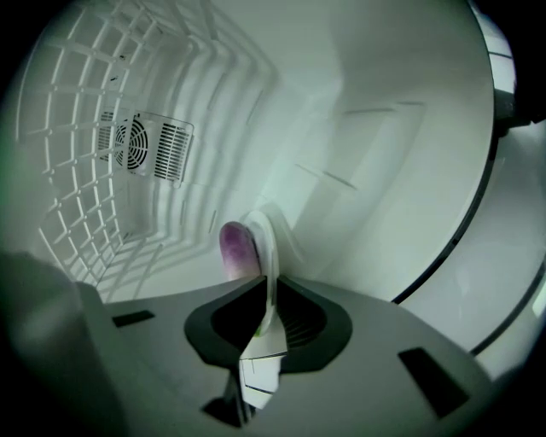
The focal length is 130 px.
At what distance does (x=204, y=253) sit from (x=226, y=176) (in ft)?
0.560

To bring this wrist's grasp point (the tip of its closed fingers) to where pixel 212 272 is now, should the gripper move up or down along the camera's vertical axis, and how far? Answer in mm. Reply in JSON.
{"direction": "down", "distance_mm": 59}

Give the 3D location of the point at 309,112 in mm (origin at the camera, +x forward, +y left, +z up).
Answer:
(153, -54, 150)

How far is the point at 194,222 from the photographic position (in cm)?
23.1

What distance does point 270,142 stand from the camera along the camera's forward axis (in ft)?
0.602

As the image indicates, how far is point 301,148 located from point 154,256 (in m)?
0.311

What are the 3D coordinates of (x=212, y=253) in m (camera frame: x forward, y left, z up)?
(0.263, 0.129, -0.082)

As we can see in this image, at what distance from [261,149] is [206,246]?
225mm

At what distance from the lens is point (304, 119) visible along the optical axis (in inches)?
6.26

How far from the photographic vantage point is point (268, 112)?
159 millimetres

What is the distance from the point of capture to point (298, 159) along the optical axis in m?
0.158

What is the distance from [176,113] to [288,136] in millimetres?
175

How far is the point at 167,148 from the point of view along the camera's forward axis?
0.509 ft

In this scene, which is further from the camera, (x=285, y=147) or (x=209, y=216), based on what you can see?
(x=209, y=216)

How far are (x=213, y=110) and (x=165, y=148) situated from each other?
3.73 inches

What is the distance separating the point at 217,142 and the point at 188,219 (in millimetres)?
152

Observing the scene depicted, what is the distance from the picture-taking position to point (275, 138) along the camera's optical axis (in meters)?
0.182

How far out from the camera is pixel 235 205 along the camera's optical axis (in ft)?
0.754

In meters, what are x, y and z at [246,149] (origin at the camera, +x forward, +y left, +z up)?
(0.185, 0.040, 0.102)

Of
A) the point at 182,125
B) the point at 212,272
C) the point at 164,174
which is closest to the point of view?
the point at 182,125

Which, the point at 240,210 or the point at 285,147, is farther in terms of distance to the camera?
the point at 240,210

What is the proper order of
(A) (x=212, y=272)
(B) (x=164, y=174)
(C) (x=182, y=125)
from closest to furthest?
1. (C) (x=182, y=125)
2. (B) (x=164, y=174)
3. (A) (x=212, y=272)

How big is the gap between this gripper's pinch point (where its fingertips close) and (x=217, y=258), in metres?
0.193

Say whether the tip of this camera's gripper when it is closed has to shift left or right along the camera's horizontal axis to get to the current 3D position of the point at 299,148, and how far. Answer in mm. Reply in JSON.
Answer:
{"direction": "right", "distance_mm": 44}

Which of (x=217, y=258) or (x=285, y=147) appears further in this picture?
(x=217, y=258)

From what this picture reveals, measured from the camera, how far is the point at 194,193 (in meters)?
0.203

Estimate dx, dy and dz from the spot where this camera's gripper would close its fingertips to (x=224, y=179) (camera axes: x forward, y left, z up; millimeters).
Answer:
(96, 71, 113)
